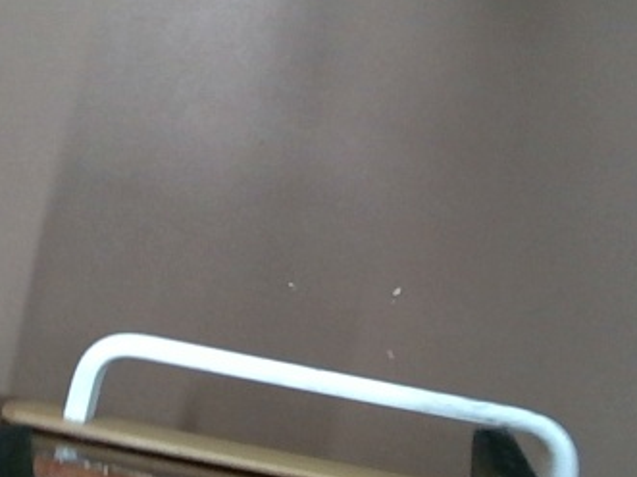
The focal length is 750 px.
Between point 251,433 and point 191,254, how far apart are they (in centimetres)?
9.8

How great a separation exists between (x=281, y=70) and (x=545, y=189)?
0.154 meters

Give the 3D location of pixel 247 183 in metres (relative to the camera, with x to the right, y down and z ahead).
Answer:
(-0.038, -0.029, 0.394)

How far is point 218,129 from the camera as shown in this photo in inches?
15.51

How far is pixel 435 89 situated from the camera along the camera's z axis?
39.8 centimetres

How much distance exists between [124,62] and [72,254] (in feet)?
0.348

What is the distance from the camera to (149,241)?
39.2 cm

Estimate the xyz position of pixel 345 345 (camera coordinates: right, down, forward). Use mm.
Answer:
(14, 55, 395)

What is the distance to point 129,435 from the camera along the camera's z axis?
231mm

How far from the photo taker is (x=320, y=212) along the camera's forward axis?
1.296 feet

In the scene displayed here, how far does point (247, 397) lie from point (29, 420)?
0.563 ft

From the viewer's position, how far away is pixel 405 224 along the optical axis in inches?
15.61

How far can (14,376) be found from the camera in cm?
38.9

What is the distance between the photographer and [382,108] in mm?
397

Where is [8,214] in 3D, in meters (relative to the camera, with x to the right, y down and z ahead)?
(-0.164, -0.013, 0.390)

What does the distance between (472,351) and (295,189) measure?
125mm

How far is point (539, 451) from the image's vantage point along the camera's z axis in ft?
1.269

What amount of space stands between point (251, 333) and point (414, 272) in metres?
0.092
